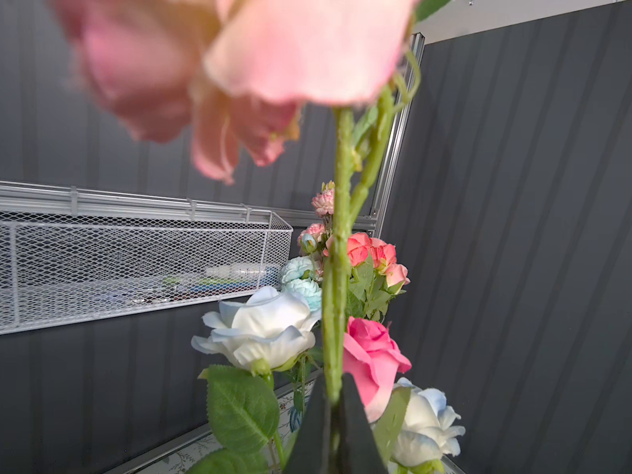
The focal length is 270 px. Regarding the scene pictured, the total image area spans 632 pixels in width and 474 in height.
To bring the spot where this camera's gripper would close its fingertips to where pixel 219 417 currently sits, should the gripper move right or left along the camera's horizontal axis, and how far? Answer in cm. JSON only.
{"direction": "left", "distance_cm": 6.8}

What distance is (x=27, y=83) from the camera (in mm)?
328

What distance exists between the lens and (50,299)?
0.312 meters

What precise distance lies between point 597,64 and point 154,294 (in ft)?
2.689

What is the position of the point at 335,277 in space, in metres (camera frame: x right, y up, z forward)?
(0.007, -0.012, 0.085)

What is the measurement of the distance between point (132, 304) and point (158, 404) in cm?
31.3

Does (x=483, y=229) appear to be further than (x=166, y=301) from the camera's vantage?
Yes

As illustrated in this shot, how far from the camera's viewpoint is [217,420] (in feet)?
0.584

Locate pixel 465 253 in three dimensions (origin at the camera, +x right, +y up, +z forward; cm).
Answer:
(36.6, -3.8, 62.5)

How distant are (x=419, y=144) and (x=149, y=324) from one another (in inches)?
28.64

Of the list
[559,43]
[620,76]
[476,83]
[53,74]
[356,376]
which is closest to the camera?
[356,376]

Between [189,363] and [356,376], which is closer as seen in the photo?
[356,376]

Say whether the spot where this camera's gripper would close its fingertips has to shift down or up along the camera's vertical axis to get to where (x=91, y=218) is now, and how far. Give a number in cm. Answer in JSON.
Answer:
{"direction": "up", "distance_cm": 7.4}

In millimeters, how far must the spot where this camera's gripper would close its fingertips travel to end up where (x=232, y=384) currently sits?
114

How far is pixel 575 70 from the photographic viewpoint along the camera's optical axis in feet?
1.546

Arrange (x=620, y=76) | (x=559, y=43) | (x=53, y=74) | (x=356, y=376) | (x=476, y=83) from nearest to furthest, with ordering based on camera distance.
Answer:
(x=356, y=376), (x=53, y=74), (x=620, y=76), (x=559, y=43), (x=476, y=83)

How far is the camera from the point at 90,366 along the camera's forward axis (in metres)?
0.452

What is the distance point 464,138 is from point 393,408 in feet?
2.108

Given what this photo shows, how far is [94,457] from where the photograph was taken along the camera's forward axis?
0.495 m

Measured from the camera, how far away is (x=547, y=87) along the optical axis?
1.651 feet

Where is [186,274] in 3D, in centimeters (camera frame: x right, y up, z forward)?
(-20.3, -5.6, 43.6)

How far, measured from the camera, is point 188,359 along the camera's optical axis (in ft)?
1.835

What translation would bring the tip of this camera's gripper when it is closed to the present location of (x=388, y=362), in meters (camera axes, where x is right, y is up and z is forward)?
(0.040, -0.021, 0.067)

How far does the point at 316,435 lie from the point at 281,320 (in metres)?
0.109

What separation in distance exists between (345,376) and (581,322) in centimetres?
63.0

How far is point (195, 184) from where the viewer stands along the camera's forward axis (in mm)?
471

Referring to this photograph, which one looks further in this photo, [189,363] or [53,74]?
[189,363]
